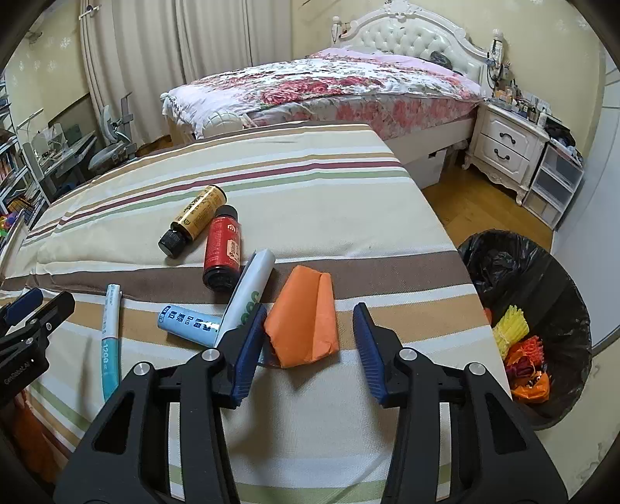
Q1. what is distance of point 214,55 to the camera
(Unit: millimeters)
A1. 1825mm

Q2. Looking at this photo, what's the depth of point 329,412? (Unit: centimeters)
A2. 9.6cm

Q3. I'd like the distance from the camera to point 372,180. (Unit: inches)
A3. 8.4in

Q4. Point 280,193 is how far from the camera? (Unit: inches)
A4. 8.2in

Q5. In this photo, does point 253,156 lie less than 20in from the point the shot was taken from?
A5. yes

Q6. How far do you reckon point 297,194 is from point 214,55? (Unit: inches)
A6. 112.7in

